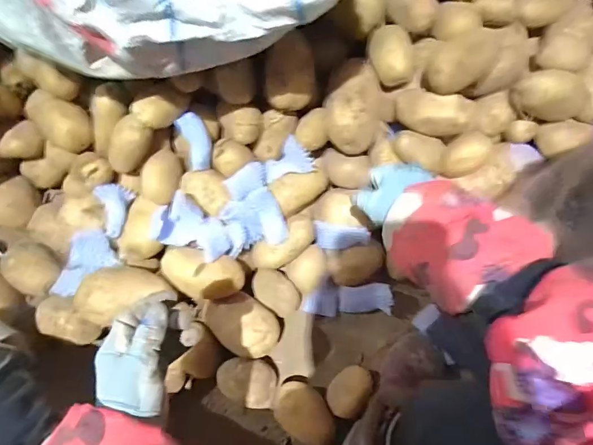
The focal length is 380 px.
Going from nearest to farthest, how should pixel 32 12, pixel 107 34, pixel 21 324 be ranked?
pixel 107 34 < pixel 32 12 < pixel 21 324

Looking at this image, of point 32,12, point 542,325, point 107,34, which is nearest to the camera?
point 542,325

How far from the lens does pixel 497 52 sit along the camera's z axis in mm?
575

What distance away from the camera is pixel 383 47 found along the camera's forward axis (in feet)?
1.87

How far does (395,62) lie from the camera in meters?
0.56

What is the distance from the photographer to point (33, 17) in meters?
0.43

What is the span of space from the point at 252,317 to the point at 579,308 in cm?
42.0

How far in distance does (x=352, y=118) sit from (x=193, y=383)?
1.642 feet

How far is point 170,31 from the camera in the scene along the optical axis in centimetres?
38.3

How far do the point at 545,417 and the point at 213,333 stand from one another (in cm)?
46.7

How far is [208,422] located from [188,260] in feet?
0.89

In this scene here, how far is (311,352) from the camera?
64.4cm

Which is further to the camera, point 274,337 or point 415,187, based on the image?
point 274,337

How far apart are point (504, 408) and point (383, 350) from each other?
381 millimetres

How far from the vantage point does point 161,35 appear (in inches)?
15.10

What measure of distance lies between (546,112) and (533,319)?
18.14 inches

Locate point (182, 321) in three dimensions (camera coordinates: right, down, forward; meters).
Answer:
(-0.182, 0.158, 0.608)

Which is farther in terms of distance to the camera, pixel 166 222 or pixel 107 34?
pixel 166 222

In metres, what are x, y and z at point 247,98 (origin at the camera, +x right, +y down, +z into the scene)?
(-0.074, -0.187, 0.575)

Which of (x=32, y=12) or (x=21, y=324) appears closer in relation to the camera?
(x=32, y=12)

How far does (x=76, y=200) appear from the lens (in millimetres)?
638

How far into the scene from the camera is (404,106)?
22.89 inches

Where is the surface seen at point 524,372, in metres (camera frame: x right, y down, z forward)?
(0.163, 0.107, 0.273)
